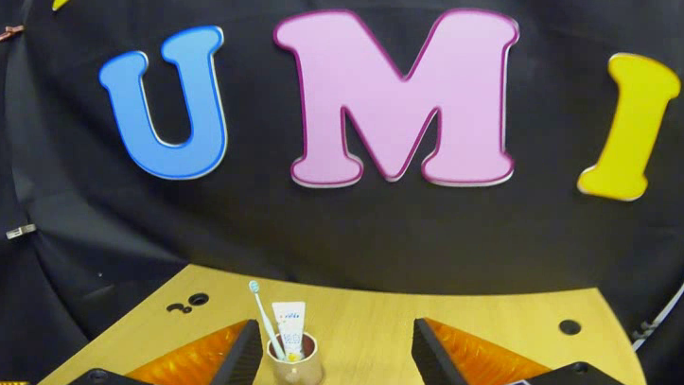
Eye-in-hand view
Do you think pixel x=353, y=243 or pixel x=533, y=130 is closer to the camera?
1) pixel x=353, y=243 2) pixel x=533, y=130
2
From pixel x=353, y=243, how far is pixel x=203, y=49?
1) 92 cm 2) 48 cm
2
How far away does pixel x=555, y=80 sit from the point where this was shot?
1) 36 cm 2) 18 cm
1
Compared with pixel x=203, y=49, is pixel x=465, y=341 closer to the camera?
1) No 2) Yes
2
